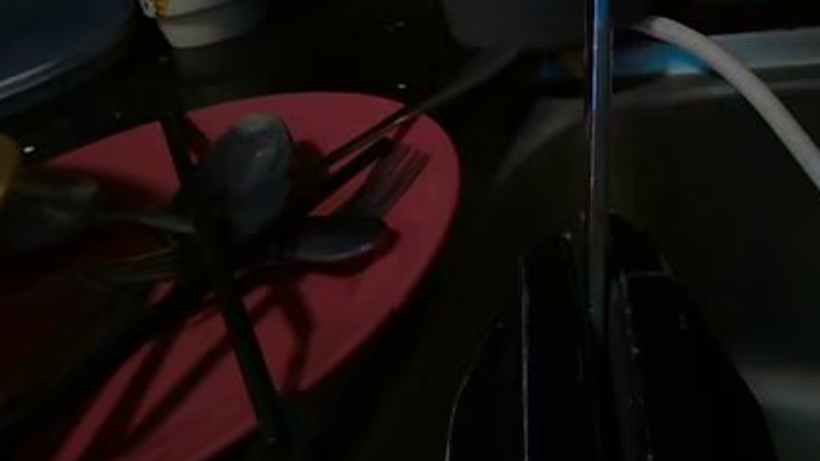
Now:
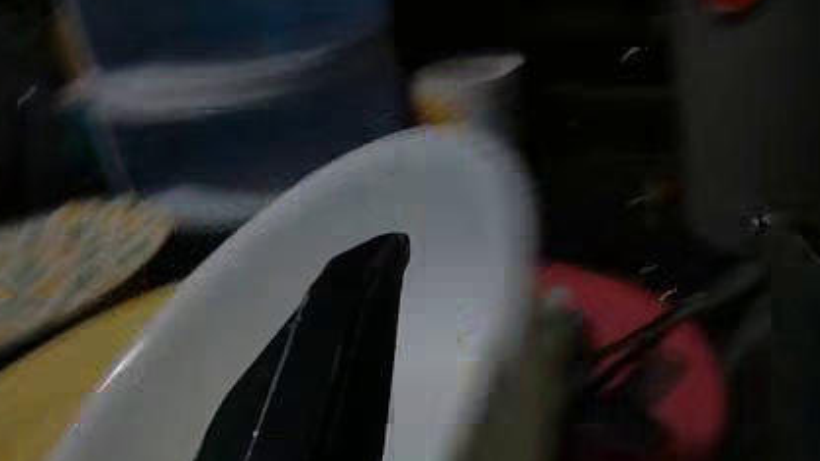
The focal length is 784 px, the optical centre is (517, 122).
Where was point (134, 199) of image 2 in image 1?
out of view
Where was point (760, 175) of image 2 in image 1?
out of view
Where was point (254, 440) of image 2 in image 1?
on the gripper
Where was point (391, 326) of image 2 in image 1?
on the gripper
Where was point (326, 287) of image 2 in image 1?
on the gripper
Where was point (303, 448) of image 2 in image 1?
on the gripper
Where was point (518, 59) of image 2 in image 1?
out of view
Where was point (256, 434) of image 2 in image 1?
on the gripper
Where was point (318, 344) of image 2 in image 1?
on the gripper
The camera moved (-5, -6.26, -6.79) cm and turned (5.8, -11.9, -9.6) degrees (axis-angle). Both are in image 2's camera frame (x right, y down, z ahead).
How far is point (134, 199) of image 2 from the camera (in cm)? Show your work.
Same point in image 1: out of view, so can't triangulate
Depth by eye ≈ 53.7 cm
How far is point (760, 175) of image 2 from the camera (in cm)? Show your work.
Same point in image 1: out of view, so can't triangulate
Depth by eye ≈ 40.4 cm
